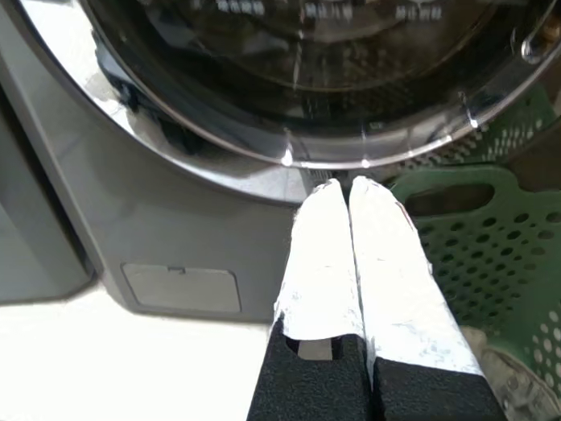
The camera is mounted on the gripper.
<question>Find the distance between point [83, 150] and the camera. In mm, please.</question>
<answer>578 mm</answer>
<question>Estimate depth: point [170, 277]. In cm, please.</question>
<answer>74.1 cm</answer>
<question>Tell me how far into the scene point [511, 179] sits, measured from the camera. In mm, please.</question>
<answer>548 mm</answer>
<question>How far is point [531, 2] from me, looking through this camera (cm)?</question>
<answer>43.1 cm</answer>
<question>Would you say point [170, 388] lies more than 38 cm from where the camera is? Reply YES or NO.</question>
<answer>YES</answer>
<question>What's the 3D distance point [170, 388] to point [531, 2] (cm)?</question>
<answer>65.9 cm</answer>
